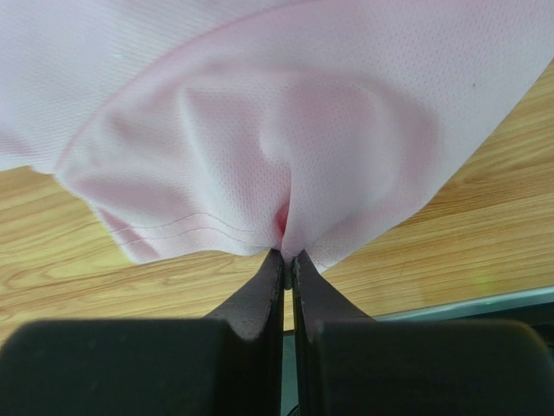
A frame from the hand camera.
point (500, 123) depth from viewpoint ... 13 centimeters.
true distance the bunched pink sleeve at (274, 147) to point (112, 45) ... 6 centimeters.
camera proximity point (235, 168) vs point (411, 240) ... Point (235, 168).
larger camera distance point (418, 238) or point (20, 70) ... Point (418, 238).
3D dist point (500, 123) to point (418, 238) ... 6 centimeters.
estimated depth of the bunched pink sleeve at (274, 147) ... 13 centimeters.
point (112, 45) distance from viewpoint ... 12 centimeters.
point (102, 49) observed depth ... 12 centimeters.
